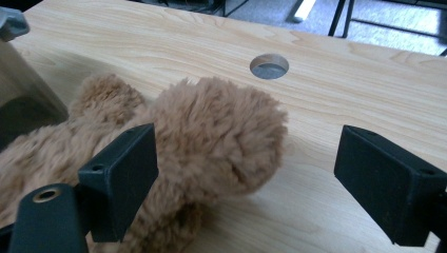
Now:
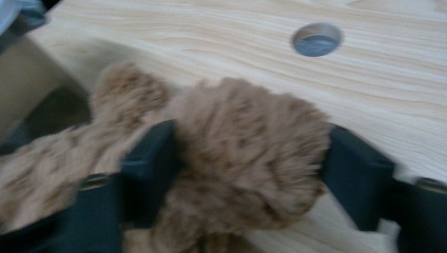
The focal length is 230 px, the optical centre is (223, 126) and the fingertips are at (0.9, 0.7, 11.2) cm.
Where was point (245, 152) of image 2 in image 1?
[217, 129]
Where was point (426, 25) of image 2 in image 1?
[345, 62]
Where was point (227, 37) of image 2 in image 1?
[195, 59]
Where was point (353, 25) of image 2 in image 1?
[296, 58]
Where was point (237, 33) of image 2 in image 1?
[204, 57]
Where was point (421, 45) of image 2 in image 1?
[342, 76]
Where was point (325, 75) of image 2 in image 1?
[276, 94]
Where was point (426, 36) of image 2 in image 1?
[346, 70]
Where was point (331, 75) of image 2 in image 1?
[281, 94]
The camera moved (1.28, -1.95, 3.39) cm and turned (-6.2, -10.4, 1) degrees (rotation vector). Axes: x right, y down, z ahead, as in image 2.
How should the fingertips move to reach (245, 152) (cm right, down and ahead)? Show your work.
In image 1: (217, 129)
Lens distortion: small
With the camera's turn undone = (217, 129) rotated by (6.2, 10.4, -1) degrees = (259, 104)
Shift in y = 104 - 152 = -48 px
Pixels from centre = 104 - 126 = -22 px
Depth = (focal length · move down - pixels from centre · move ahead) / shift = (230 · (-1.95) - (-22) · 3.39) / (-48) = (-448.5 - (-74.58)) / (-48) = -373.92 / (-48) = 7.8 cm
Right of the camera = (x - centre x) · depth / focal length = (245 - 223) · 7.8 / 230 = 0.7 cm
Down from the camera = (y - centre y) · depth / focal length = (152 - 126) · 7.8 / 230 = 0.9 cm
Offset = (right, down, depth) - fingertips = (0.7, 0.9, 7.8) - (0.9, 0.7, 11.2) = (-0.2, 0.2, -3.4) cm
Between the fingers? maybe
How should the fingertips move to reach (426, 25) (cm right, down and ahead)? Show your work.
In image 1: (345, 62)
Lens distortion: small
With the camera's turn undone = (345, 62) rotated by (6.2, 10.4, -1) degrees = (410, 21)
Shift in x = 410 - 426 = -16 px
Pixels from centre = 410 - 223 = 187 px
Depth = (focal length · move right - pixels from centre · move ahead) / shift = (230 · 1.28 - 187 · 3.39) / (-16) = (294.4 - 633.93) / (-16) = -339.53 / (-16) = 21.2 cm
Right of the camera ≈ 18.9 cm
Down from the camera ≈ -9.3 cm
Offset = (right, down, depth) - fingertips = (18.9, -9.3, 21.2) - (0.9, 0.7, 11.2) = (18.0, -10.0, 10.0) cm
Between the fingers? no
